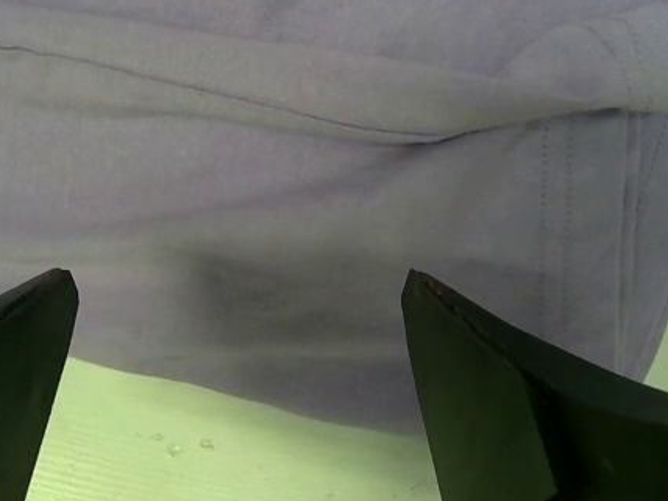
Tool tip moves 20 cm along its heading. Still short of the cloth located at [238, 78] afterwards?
No
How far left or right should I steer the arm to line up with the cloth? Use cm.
0.2 to the left
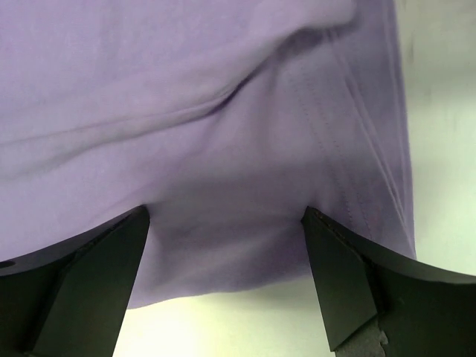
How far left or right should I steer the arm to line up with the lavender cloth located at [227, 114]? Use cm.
0.1 to the right
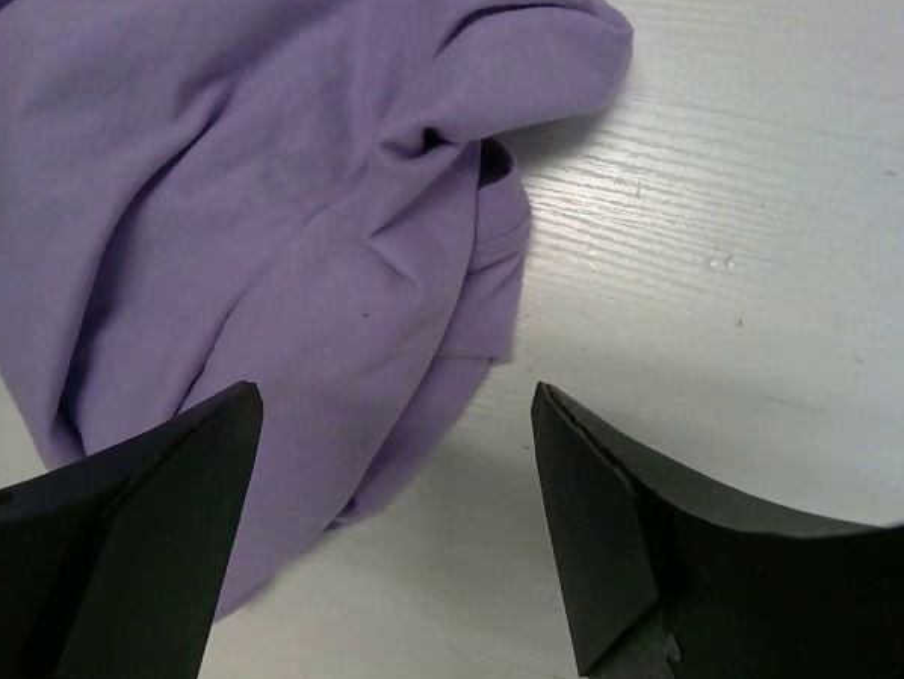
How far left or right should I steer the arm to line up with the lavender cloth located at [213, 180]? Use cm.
6.6 to the left
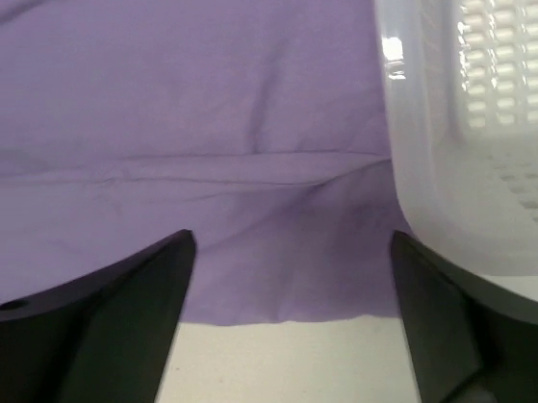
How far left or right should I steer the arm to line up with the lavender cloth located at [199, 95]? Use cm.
6.5 to the left
